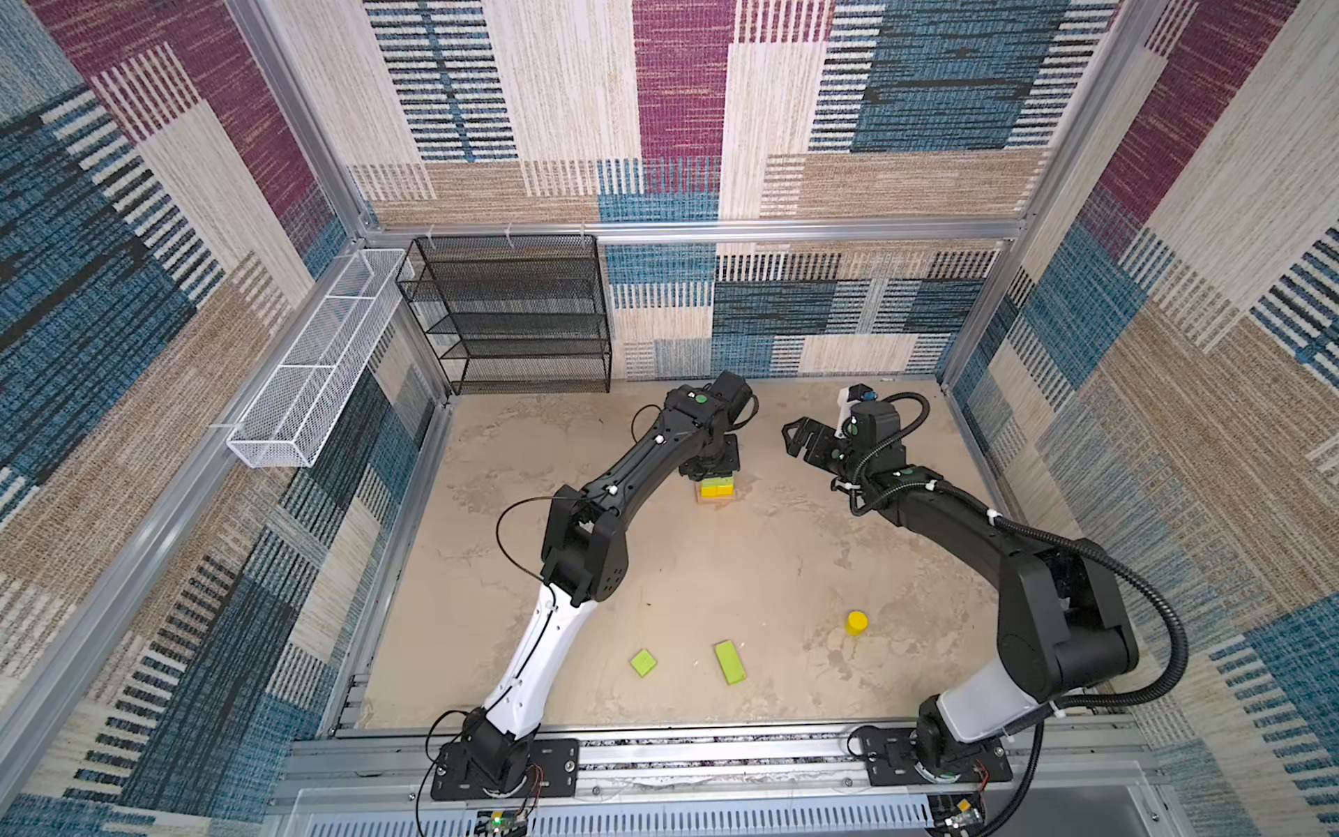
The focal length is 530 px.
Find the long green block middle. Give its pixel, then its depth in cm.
(730, 661), 83.5 cm
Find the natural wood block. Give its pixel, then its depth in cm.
(701, 499), 102.3 cm
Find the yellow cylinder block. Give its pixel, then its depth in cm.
(858, 621), 85.9 cm
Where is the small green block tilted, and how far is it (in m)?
(643, 661), 0.834 m
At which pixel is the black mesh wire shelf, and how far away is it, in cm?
(508, 313), 112.0 cm
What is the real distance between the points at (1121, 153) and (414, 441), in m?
1.352
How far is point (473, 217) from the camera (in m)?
0.947
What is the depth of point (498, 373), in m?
1.241
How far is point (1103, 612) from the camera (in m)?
0.466
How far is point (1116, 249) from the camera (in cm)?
78.3
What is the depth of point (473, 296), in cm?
108.2
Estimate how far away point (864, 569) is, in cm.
94.1
